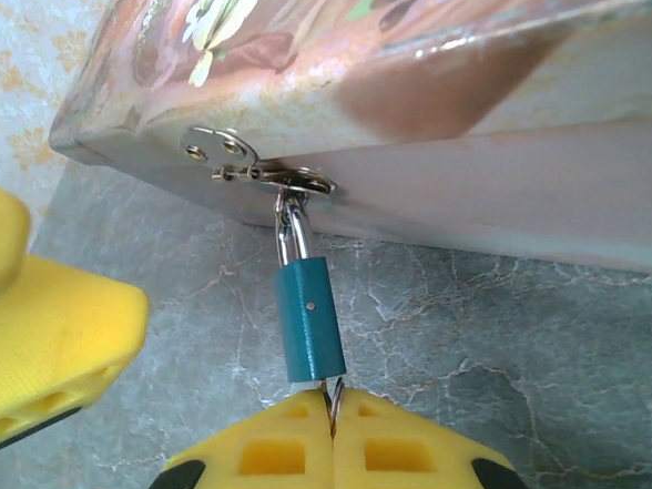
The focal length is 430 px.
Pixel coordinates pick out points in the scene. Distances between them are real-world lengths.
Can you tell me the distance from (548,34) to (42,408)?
0.408ft

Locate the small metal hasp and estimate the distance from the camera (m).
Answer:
(271, 176), 0.092 m

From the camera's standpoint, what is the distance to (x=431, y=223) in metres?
0.10

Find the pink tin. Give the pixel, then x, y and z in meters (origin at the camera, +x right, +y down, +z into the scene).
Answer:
[442, 52], at (0.012, -0.020, 0.044)

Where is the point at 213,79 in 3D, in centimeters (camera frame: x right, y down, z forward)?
(-1.9, -2.8, 7.5)

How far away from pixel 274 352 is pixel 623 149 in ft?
0.47

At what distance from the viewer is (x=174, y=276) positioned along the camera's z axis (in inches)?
9.88

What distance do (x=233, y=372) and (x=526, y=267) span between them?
0.417ft

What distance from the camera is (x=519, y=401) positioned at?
4.12 inches

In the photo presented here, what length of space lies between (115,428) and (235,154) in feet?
0.73

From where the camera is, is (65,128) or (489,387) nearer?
(489,387)

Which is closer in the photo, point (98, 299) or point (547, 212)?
point (547, 212)

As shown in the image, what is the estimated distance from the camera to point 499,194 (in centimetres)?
7.4

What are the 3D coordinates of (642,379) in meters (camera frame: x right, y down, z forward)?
(0.067, 0.029, 0.089)

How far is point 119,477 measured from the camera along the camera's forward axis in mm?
224

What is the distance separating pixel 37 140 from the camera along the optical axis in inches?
22.61

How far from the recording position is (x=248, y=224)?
0.21 m

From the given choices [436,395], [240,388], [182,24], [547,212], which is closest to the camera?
[547,212]

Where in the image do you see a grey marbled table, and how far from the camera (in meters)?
(498, 363), 0.111 meters

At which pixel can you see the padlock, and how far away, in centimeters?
(312,324), 8.6 centimeters

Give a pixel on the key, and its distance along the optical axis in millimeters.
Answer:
(334, 399), 84 millimeters

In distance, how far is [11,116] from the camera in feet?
1.82
